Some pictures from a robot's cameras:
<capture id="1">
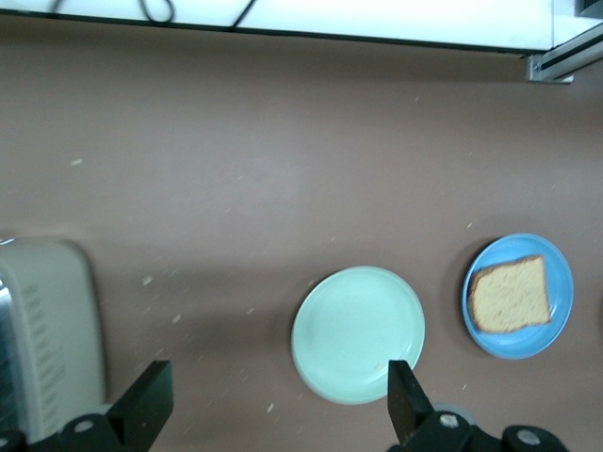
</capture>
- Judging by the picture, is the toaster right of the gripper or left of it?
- Left.
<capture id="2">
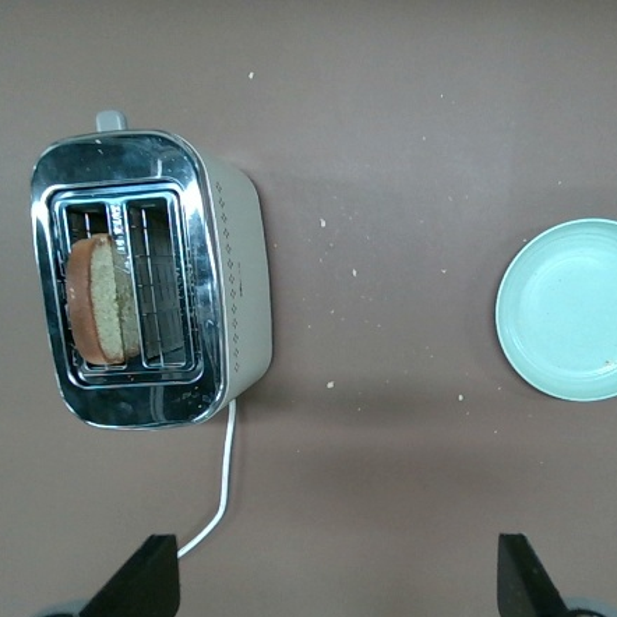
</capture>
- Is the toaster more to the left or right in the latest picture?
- Left.
